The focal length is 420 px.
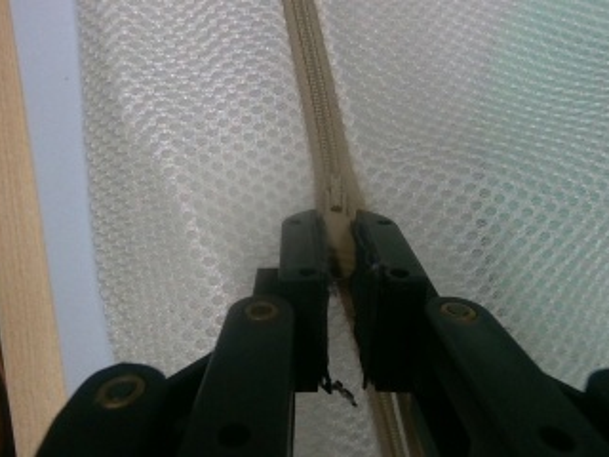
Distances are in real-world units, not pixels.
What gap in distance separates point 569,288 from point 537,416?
0.337 ft

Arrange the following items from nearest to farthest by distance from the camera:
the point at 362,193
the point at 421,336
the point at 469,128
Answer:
the point at 421,336 → the point at 362,193 → the point at 469,128

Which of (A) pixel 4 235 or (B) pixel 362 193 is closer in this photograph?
(B) pixel 362 193

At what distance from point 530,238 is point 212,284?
103mm

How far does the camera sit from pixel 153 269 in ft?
0.433

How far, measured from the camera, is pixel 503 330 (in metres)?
0.066

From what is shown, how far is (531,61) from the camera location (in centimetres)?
14.8

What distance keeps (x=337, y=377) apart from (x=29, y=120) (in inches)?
4.91

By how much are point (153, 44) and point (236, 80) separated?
3.1cm

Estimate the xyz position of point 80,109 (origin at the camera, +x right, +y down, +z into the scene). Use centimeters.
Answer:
(-7.5, -4.0, 13.6)

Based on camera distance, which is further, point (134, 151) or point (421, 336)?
point (134, 151)

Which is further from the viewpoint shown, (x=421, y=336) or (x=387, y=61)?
(x=387, y=61)

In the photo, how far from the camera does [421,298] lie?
74 mm

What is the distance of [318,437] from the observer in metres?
0.099

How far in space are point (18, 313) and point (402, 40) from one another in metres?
0.167

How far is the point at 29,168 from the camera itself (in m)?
0.148

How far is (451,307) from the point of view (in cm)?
7.2

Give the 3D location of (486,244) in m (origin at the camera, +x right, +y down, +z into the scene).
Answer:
(0.059, 0.005, 0.135)

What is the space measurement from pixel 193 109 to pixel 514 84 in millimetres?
112

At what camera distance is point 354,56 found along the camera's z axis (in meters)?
0.142

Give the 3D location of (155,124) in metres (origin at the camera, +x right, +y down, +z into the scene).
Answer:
(-0.049, -0.034, 0.134)

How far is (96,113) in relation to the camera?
136 millimetres

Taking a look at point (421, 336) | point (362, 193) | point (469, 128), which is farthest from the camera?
point (469, 128)
